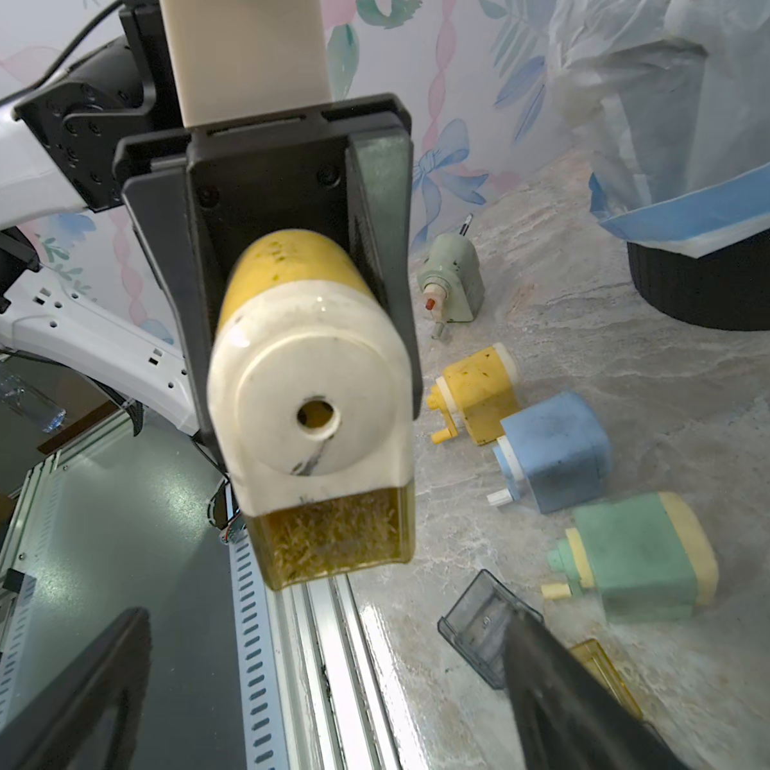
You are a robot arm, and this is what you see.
Tell me whether the yellow sharpener at x=310, y=364 is above or below the gripper axis in the wrist view, and how far. In centimeters, please. No need to be exact. Digits only. Use signs: + is down.

-5

If the end effector travels 0.7 centimetres straight along where it's pointed, does it stop short of the yellow sharpener at x=310, y=364?

yes

